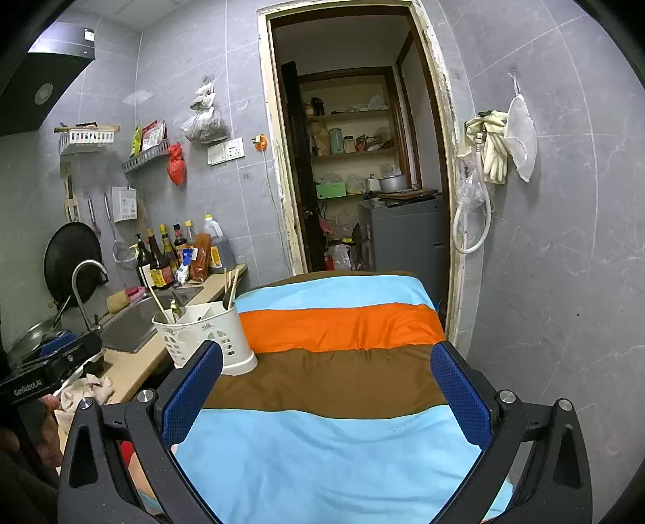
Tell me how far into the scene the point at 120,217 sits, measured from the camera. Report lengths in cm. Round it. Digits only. 79
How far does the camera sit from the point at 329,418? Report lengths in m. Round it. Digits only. 0.30
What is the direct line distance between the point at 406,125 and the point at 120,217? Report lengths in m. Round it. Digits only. 2.14
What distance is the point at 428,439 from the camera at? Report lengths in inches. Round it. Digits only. 9
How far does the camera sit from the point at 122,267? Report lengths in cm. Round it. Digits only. 84
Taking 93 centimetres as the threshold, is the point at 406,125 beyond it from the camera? Yes.
